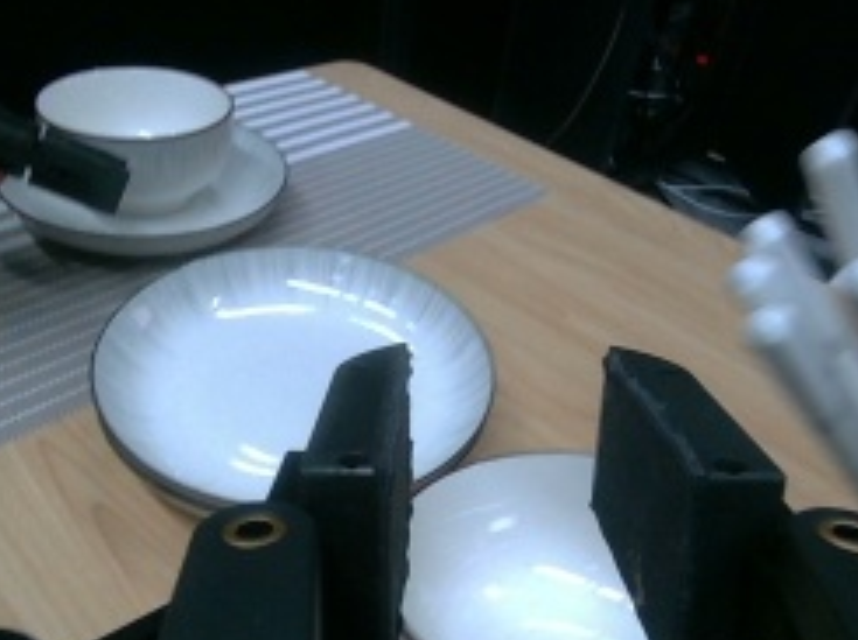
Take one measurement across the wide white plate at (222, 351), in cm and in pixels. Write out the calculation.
Physical span ≈ 17.6 cm
Opposite edges: (94, 394), (484, 347)
Span in pixels = sqrt((484 - 94)^2 + (394 - 347)^2) = 393 px
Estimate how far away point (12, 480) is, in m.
0.325
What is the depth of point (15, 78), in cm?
131.9
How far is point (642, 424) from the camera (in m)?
0.088
